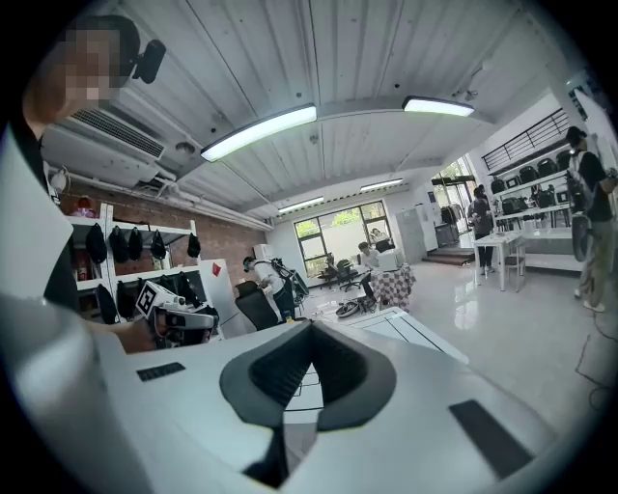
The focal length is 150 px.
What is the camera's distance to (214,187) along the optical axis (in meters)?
2.482

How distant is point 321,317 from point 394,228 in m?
3.919

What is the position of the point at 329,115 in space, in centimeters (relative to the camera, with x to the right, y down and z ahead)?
(22.9, -157.7, 134.2)

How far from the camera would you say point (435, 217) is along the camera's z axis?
420.6cm

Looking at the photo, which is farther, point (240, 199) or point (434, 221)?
point (434, 221)

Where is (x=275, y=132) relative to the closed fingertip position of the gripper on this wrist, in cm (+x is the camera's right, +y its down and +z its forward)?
(-35.6, -128.6, 116.5)

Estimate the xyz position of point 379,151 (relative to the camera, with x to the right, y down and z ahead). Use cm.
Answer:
(149.8, -210.5, 261.8)

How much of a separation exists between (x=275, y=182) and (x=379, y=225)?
3.495 m

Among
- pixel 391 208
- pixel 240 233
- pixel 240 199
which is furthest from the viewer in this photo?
pixel 391 208

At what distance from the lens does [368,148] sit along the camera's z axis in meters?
2.446

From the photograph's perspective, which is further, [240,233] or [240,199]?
[240,233]

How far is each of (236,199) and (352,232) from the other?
3554mm

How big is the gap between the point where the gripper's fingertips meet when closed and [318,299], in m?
4.030

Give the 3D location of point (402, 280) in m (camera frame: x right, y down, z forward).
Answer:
(1.349, 0.450, 1.916)

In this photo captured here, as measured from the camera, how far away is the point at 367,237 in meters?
4.595

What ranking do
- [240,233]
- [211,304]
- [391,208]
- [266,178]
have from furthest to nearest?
[391,208] > [240,233] > [266,178] > [211,304]

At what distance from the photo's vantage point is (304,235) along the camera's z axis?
4.739 metres

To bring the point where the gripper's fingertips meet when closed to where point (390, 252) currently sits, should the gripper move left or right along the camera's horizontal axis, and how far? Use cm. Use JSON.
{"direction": "right", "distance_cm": 122.0}

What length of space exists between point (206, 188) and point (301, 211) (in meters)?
2.924

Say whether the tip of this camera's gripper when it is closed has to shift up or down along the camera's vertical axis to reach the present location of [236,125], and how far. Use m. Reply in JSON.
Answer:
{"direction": "up", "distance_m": 1.577}

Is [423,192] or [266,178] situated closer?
[266,178]

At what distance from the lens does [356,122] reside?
1.738m

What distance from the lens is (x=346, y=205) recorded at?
15.117 feet

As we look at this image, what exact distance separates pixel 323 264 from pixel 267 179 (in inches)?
119.67

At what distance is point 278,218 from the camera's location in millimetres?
4811

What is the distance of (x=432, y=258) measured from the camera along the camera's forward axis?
415.8 centimetres

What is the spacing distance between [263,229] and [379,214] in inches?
155.54
